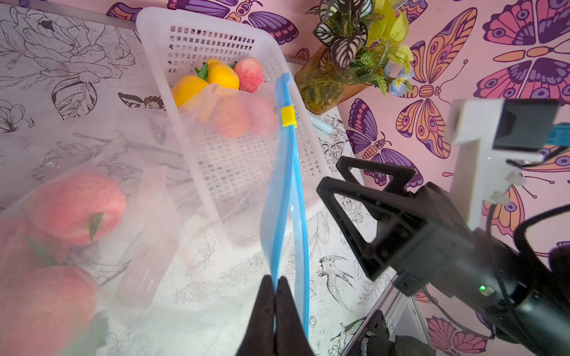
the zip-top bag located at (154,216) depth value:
30.5 cm.
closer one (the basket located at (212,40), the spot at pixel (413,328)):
The basket located at (212,40).
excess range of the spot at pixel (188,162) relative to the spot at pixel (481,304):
9.8 cm.
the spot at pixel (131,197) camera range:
29.3 cm.
